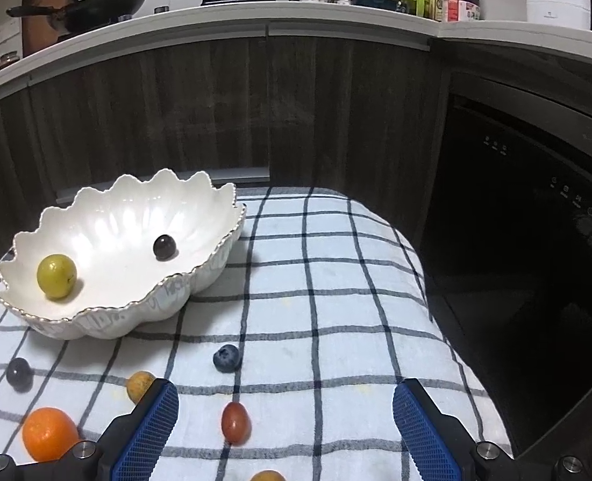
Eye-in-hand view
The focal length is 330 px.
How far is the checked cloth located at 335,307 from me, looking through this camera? 298 mm
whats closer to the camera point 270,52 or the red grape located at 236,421 The red grape located at 236,421
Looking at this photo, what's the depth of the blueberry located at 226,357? 236 mm
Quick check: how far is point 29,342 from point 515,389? 718 mm
